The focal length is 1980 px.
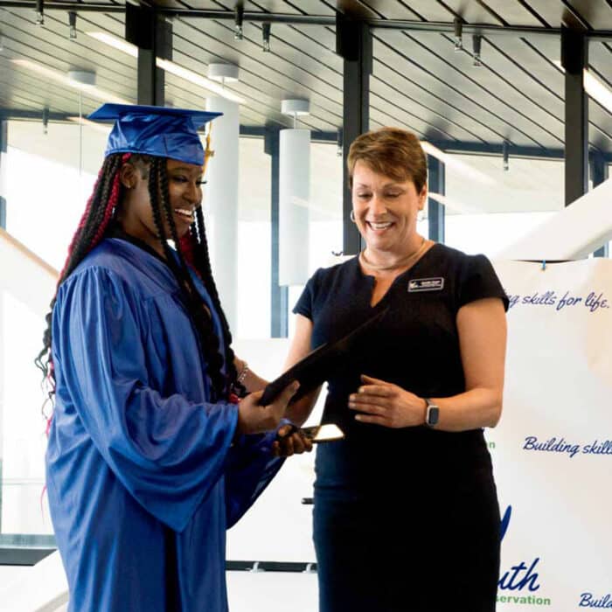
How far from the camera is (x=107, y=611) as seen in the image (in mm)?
3260

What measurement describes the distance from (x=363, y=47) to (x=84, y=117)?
5.02 ft

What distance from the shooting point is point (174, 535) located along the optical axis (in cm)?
337

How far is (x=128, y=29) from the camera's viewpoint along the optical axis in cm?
1048

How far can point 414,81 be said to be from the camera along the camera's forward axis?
10223 mm

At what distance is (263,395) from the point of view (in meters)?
3.27

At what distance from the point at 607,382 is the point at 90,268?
154 inches

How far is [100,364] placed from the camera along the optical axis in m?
3.18

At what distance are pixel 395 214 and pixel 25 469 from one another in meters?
6.90

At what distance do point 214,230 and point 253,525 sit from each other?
1.78 metres

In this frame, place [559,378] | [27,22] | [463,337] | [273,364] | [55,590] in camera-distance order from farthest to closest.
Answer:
[27,22] > [273,364] > [559,378] > [55,590] > [463,337]

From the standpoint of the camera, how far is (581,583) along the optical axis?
6.84 m

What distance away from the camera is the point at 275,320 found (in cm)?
976

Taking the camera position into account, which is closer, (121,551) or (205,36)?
(121,551)

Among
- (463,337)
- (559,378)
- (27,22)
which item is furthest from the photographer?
(27,22)

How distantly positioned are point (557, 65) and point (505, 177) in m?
0.61

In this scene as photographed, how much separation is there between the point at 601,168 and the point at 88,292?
6637 millimetres

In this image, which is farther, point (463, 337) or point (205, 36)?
point (205, 36)

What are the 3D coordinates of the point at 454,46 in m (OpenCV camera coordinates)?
(0.74, -1.30, 9.88)

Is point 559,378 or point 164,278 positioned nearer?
point 164,278

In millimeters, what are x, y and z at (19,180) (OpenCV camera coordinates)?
(-1496, -655, 10330)

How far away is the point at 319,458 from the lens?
4.17m

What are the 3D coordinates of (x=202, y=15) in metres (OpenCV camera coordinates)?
(-0.54, -1.51, 10.30)
